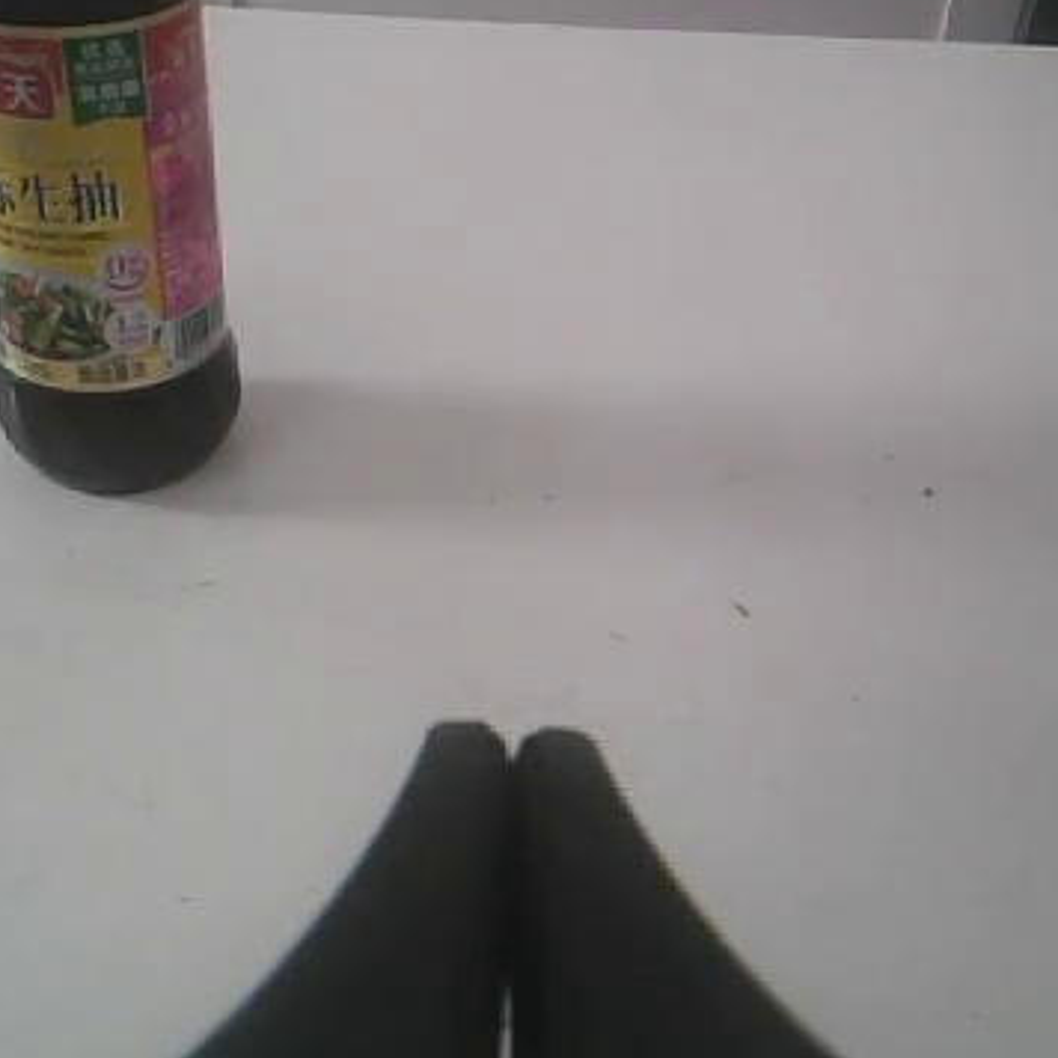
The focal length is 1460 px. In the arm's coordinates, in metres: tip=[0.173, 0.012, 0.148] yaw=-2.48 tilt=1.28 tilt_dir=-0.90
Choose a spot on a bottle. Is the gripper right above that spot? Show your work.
Bottle: pixel (93, 215)
Where the gripper would land: below the image
Gap right in the image ≈ -0.097 m
Gap up in the image ≈ 0.230 m
Image right, in the arm's axes = (cos(yaw), sin(yaw)) = (cos(-2.48), sin(-2.48)) = (-0.789, -0.614)
Image up, in the arm's axes = (-sin(yaw), cos(yaw)) = (0.614, -0.789)
Move = gap right × image right + gap up × image up = -0.097 × (-0.789, -0.614) + 0.230 × (0.614, -0.789) = (0.218, -0.122) m
Target = tip + move = (0.173, 0.012) + (0.218, -0.122) = (0.391, -0.110) m
Length of the move = √(0.218² + (-0.122)²) = 0.250 m
Lined up (within 0.02 m)? 0.250 ≥ 0.02, so no
